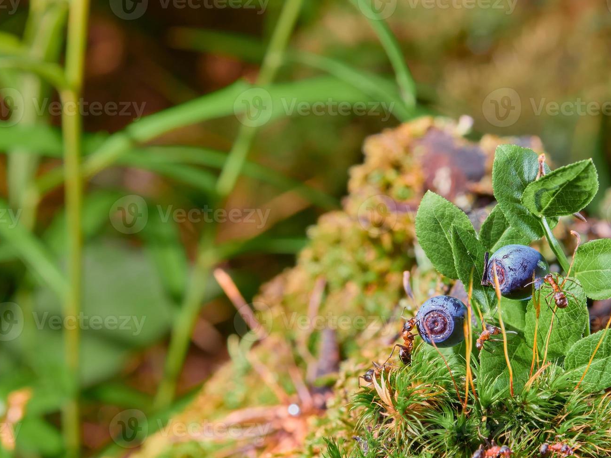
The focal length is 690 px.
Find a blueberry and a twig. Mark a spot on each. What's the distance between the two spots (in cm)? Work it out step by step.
Blueberry: at (515, 271), depth: about 9.1 cm
Twig: at (503, 332), depth: about 9.3 cm
Difference across the image: about 0.8 cm
Depth difference = 9.3 - 9.1 = 0.2 cm
Distance = sqrt(difference across the image^2 + depth difference^2) = sqrt(0.8^2 + 0.2^2) = 0.8 cm
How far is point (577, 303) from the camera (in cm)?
9.5
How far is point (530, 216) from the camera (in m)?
0.096
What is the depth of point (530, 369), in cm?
9.6
